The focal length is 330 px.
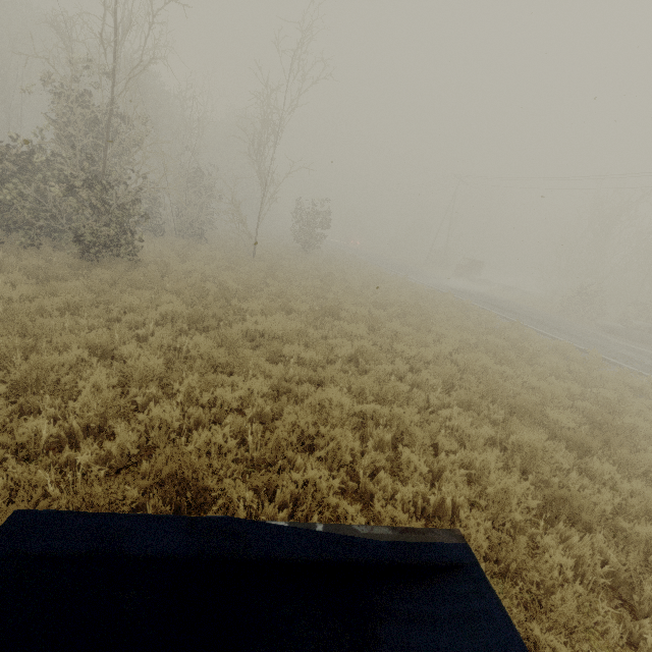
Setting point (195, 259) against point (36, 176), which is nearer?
point (36, 176)

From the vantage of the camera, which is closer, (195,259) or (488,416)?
(488,416)

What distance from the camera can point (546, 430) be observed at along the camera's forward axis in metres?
6.84

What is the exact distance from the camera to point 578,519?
4383 millimetres

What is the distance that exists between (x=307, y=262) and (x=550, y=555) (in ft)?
68.5

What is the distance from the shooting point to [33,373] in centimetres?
479

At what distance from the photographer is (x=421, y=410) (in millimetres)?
6941

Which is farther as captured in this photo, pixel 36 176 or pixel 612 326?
pixel 612 326

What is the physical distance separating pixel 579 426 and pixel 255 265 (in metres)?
14.8

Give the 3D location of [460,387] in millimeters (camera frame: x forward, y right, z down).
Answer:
(8234, 3410, 1557)

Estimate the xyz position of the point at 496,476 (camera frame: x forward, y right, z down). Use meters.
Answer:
(4.86, 2.55, 2.24)

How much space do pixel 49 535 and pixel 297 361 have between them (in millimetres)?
5925

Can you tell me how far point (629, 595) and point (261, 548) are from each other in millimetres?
4655

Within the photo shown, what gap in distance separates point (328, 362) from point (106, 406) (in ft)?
15.6

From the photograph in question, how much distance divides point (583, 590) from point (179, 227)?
23.6 m

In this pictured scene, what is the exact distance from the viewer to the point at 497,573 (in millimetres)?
3783

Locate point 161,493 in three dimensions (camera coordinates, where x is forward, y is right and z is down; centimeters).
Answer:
(356, -180, 183)

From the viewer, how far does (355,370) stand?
309 inches

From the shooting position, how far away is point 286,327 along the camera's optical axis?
8.95 meters

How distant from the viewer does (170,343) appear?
23.1 ft

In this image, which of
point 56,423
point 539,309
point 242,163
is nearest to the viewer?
point 56,423

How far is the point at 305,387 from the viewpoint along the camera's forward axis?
6133 mm

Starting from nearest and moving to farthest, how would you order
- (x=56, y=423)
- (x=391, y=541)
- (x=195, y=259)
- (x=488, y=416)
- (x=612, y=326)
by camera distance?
(x=391, y=541), (x=56, y=423), (x=488, y=416), (x=195, y=259), (x=612, y=326)
